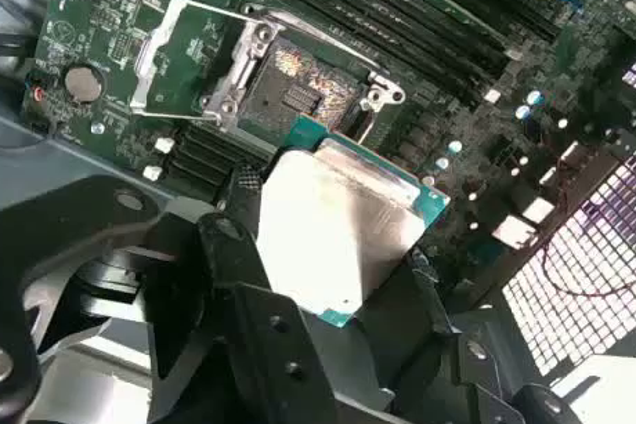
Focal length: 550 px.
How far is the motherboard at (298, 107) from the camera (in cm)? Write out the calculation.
Actual size: about 33.1 cm
Endpoints: (24, 107), (595, 107)
Size in pixels = 595 - 24 = 571 px
Distance = focal length * actual size / size in pixels = 550 * 33.1 / 571 = 31.9 cm
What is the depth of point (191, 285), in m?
0.106
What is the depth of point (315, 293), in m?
0.148
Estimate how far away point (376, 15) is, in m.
0.287
